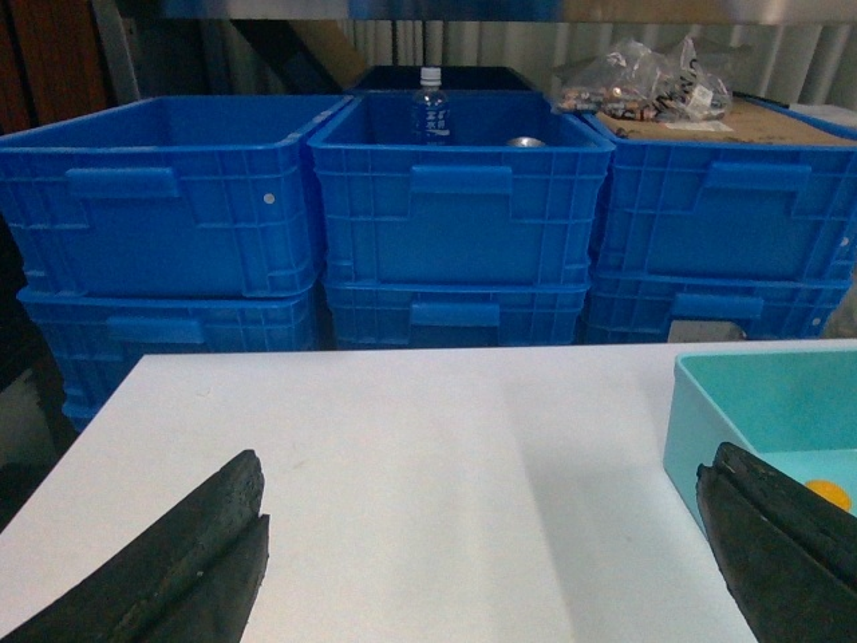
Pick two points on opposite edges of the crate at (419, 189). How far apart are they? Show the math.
Actual size ≈ 29.0 cm
Opposite edges: (323, 189), (597, 189)
Size in the image = 597 − 323 = 274 px
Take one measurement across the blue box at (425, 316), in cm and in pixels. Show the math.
Actual size ≈ 29.1 cm
Opposite edges: (333, 315), (577, 318)
Size in the image = √((577 − 333)² + (318 − 315)²) = 244 px
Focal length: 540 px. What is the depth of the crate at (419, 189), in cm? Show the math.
Distance = focal length × actual size / size in the image = 540 × 29.0 / 274 = 57.2 cm
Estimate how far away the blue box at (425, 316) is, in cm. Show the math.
Distance = focal length × actual size / size in the image = 540 × 29.1 / 244 = 64.4 cm
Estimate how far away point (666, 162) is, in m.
0.59
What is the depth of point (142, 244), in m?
0.55
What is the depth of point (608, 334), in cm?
70.6
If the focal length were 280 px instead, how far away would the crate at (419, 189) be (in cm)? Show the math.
Distance = focal length × actual size / size in the image = 280 × 29.0 / 274 = 29.6 cm
